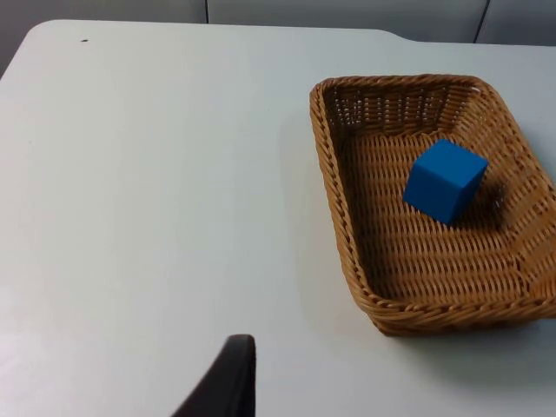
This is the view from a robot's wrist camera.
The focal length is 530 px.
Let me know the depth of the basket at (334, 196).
About 18.3 in.
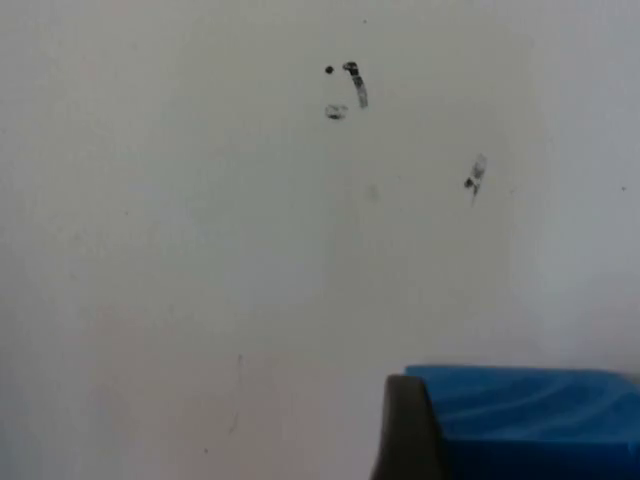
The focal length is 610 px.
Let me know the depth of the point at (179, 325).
About 6.2 in.
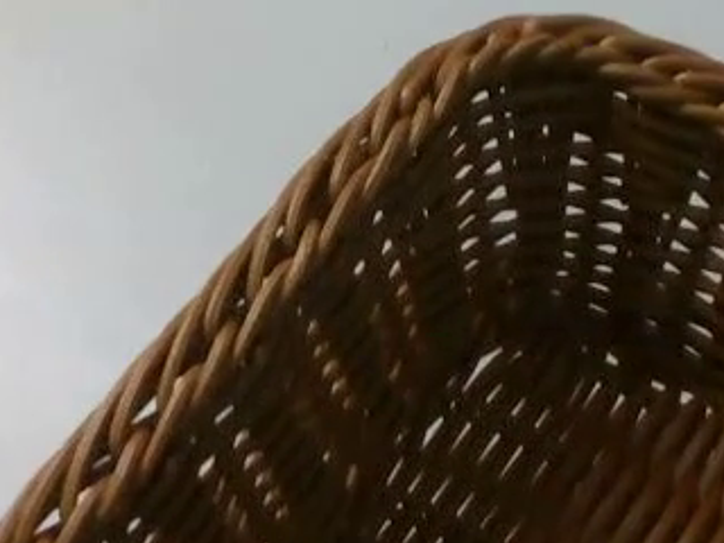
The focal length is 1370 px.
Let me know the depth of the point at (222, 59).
About 18.9 in.
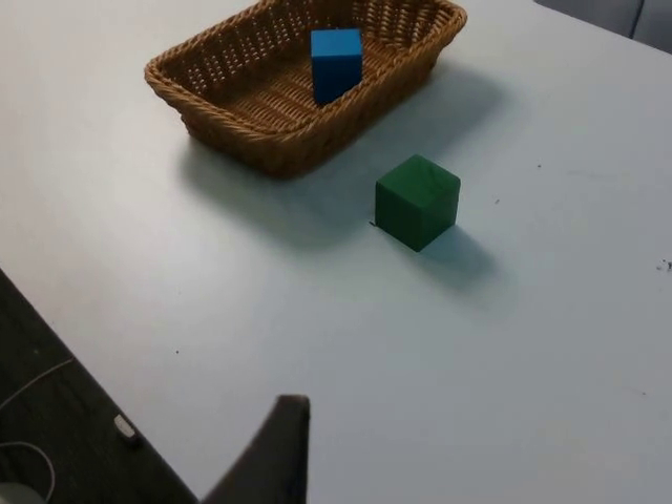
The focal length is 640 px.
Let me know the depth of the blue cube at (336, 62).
About 24.4 in.
